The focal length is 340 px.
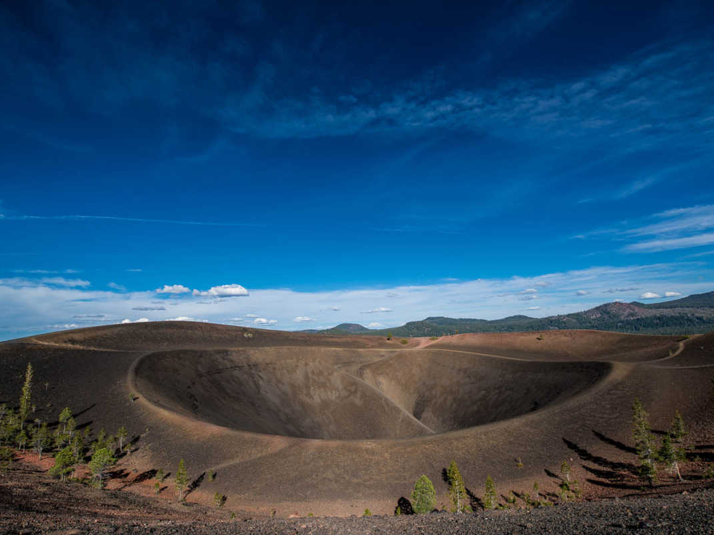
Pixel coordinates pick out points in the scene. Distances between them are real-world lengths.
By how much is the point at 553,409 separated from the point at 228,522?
37.6 m

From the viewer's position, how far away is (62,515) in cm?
1643

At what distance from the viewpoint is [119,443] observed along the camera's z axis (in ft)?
117

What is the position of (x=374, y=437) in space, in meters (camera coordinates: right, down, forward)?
(2.93, 28.74, 56.20)

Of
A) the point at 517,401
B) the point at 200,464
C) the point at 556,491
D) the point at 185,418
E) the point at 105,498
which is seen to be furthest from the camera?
the point at 517,401

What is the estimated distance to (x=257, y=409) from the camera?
2188 inches

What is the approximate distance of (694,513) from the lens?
1467cm

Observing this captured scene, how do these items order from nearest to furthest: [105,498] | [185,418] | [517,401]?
[105,498] → [185,418] → [517,401]

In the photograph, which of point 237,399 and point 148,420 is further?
point 237,399

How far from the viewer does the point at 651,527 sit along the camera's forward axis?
45.0 ft

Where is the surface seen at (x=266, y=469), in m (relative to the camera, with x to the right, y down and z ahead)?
(-8.56, 19.38, 32.12)

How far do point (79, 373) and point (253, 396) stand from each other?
26732 mm

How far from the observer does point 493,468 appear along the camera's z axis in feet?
102

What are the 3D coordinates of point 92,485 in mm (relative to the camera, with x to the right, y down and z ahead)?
(-20902, 17433, 27051)

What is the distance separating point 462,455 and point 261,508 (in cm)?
1922

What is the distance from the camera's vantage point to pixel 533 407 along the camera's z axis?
50.7 metres

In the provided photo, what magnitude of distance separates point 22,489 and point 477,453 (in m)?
34.9

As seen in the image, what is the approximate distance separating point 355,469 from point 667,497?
23.1m

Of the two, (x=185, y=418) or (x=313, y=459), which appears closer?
(x=313, y=459)

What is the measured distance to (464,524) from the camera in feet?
57.0

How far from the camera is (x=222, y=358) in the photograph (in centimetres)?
6902

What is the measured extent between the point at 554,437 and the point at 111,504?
126ft
